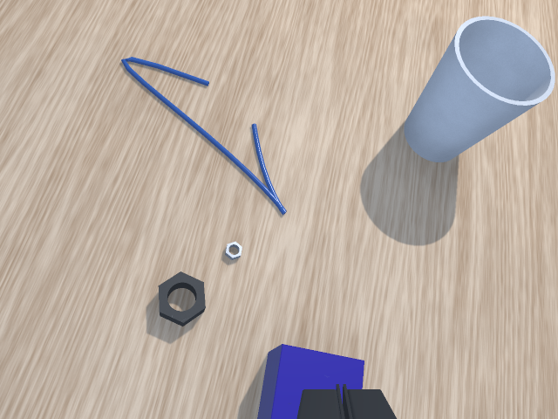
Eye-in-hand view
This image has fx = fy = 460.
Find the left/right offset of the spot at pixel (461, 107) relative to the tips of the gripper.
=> 9.9 cm to the right
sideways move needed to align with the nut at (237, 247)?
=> 4.2 cm to the left
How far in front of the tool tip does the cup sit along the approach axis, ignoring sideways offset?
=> 21.7 cm
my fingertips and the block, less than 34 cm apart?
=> yes
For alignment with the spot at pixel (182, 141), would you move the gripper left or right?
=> left
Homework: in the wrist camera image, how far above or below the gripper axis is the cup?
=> 5.4 cm up
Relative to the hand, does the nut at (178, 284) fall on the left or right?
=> left
